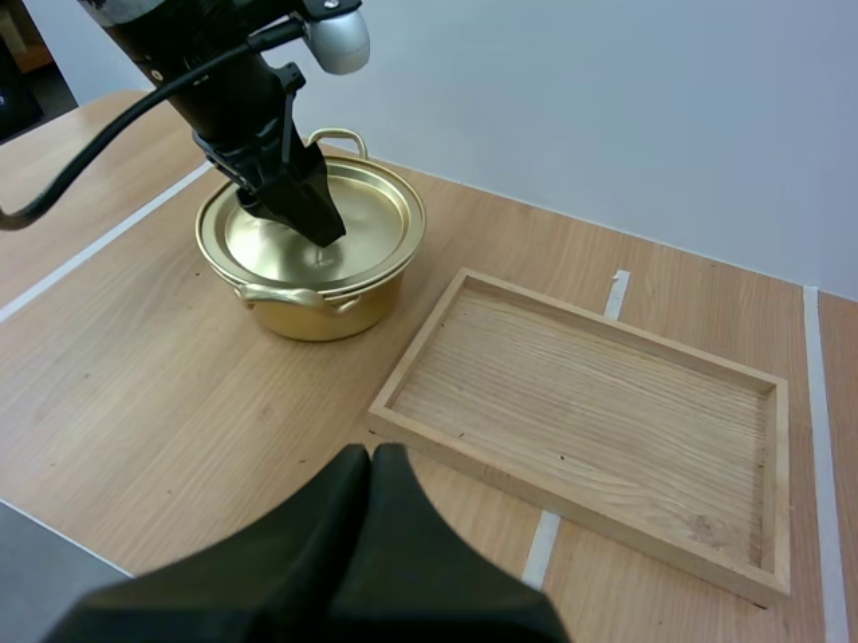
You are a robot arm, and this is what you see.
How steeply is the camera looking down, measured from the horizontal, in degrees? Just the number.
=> 48
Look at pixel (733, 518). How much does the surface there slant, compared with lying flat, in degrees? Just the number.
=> 1
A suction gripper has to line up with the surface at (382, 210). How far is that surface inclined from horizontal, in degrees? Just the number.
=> 9
